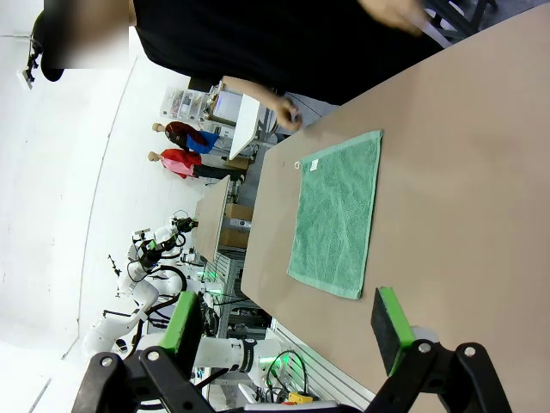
Measured from the camera, the towel at (337, 215) is 0.69 m away.
Of the point at (114, 169) and the point at (338, 383), the more distant from the viewpoint is the point at (114, 169).
The camera is separated from the point at (428, 169) by 0.46 m.
The Euclidean distance from the point at (338, 383) to the towel at (337, 215) measures 0.45 m.
The distance from the camera to the point at (190, 140) is 4.53 m.
The point at (70, 119) sits 4.17 m from the camera.
